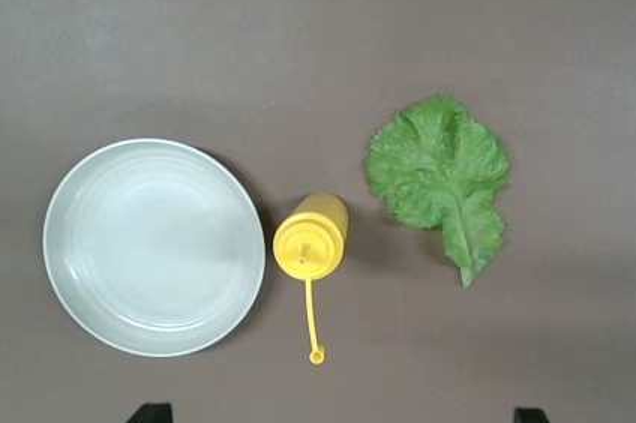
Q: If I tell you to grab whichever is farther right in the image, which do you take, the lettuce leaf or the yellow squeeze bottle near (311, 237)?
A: The lettuce leaf
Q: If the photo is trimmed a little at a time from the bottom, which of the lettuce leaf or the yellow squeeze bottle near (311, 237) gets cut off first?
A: The yellow squeeze bottle
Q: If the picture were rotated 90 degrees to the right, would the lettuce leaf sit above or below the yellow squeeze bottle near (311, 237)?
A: Below
